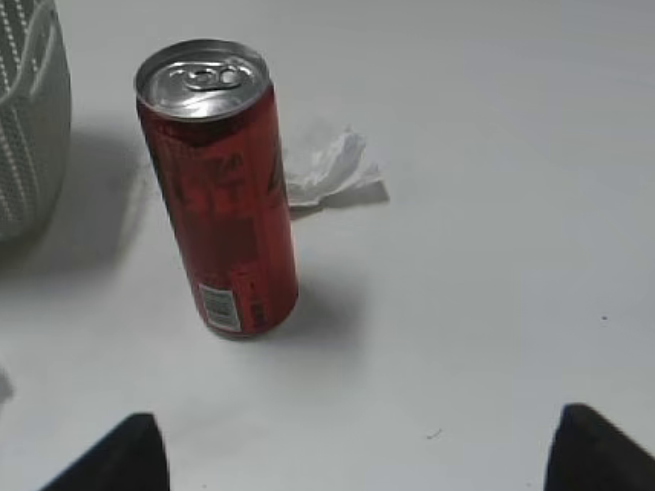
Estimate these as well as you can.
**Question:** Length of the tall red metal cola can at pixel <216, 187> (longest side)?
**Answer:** 14.8 cm

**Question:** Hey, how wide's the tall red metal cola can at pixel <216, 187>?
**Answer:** 5.3 cm

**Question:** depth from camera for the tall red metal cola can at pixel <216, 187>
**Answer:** 31.3 cm

